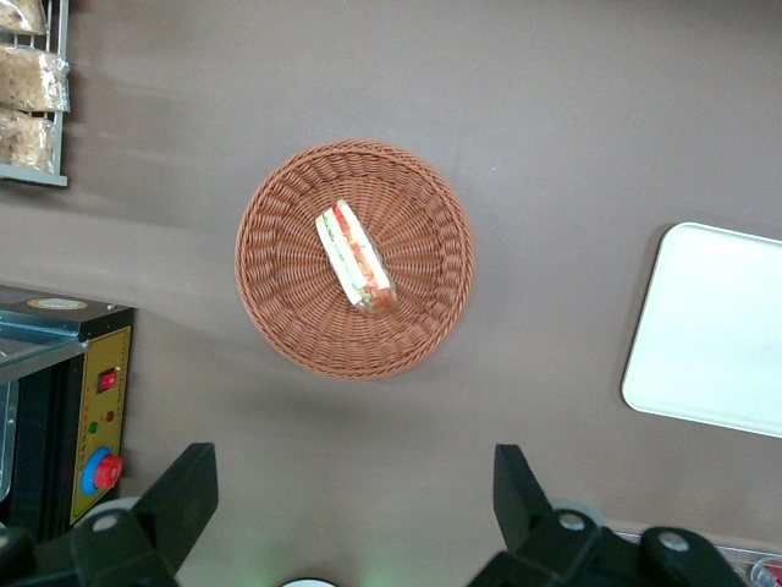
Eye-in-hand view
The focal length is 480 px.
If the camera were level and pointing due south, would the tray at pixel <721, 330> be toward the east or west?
west
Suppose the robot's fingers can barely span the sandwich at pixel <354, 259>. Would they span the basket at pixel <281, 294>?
no
